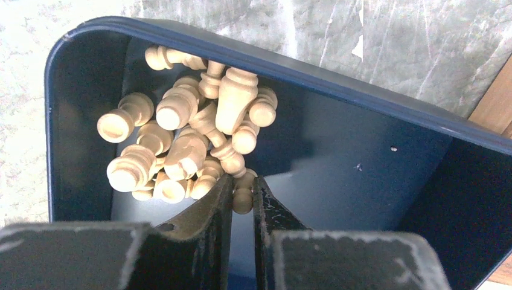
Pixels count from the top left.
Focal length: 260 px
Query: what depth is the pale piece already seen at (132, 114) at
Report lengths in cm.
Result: Approx. 12.1 cm
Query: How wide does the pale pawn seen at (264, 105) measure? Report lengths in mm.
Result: Approx. 11 mm
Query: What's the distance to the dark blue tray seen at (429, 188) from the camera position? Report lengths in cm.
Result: Approx. 15.6 cm
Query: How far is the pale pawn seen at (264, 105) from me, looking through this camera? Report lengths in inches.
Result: Approx. 4.4 in
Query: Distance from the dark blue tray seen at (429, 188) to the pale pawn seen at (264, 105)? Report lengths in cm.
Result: Approx. 11.9 cm
